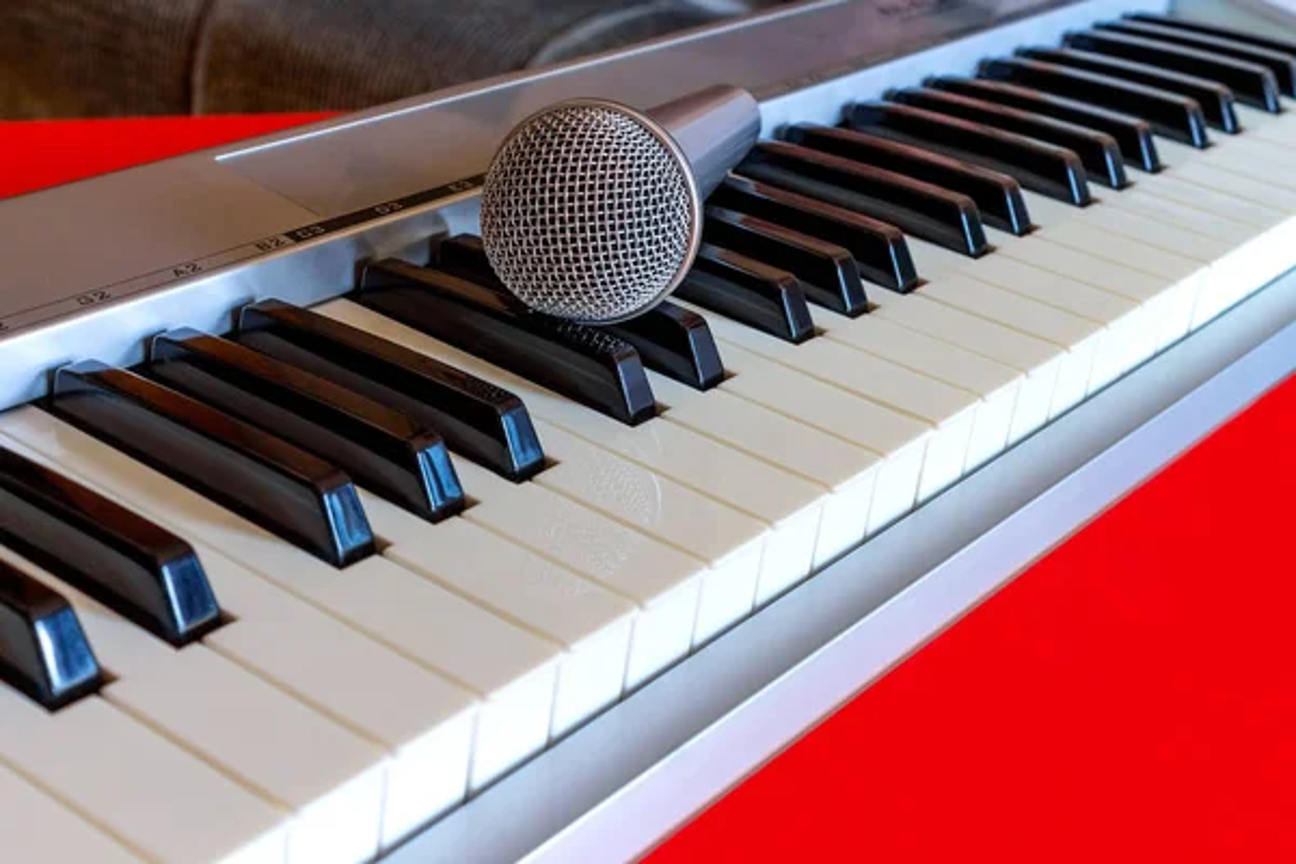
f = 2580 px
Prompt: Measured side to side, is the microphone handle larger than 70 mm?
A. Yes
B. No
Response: B. No

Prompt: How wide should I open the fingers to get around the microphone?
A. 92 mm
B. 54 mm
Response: B. 54 mm

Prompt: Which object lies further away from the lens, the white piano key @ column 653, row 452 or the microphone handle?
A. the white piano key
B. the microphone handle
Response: B. the microphone handle

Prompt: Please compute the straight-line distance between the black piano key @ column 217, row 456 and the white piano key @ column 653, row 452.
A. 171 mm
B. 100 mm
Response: B. 100 mm

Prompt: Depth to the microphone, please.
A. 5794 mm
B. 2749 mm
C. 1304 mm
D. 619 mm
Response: D. 619 mm

